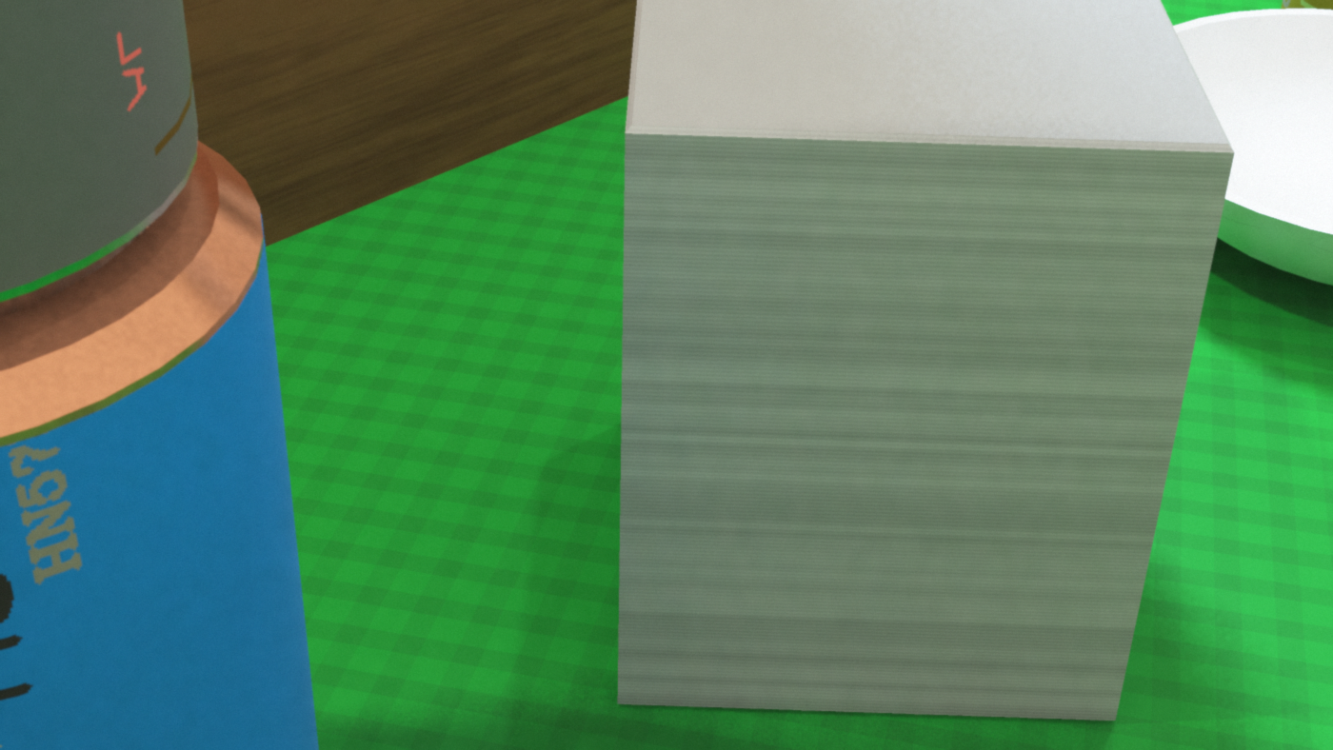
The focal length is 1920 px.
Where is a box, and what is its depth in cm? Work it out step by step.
Location: (904, 347)
Edge pixels: (622, 353), (1190, 361)
Size in the image = √((1190 - 622)² + (361 - 353)²) = 568 px
True size ≈ 7.6 cm
Distance from the camera = focal length · true size / size in the image = 1920 · 7.6 / 568 = 25.7 cm
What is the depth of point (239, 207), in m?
0.199
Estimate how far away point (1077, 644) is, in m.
0.283
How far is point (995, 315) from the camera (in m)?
0.252
